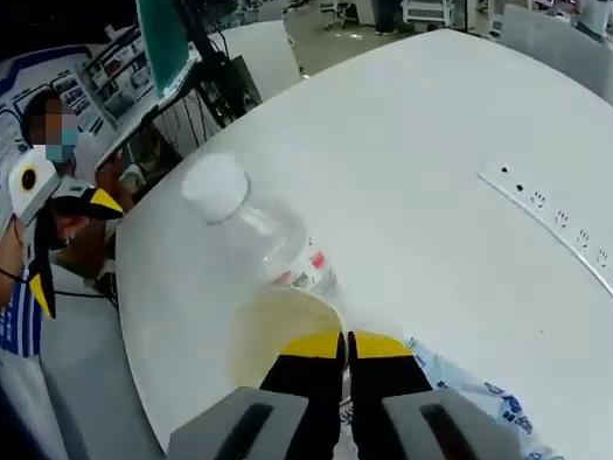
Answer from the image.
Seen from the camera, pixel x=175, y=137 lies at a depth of 153.2 centimeters.
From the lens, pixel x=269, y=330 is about 12.8 centimeters away.
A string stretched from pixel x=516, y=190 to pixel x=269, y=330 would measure 30.3 centimeters.
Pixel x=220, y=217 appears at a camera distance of 11.1 centimeters.
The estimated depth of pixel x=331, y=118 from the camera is 38.7 centimeters.
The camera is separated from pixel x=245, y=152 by 41.1 centimeters.
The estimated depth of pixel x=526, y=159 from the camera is 22.7 centimeters.
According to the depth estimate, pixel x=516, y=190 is 21.4 centimeters from the camera.
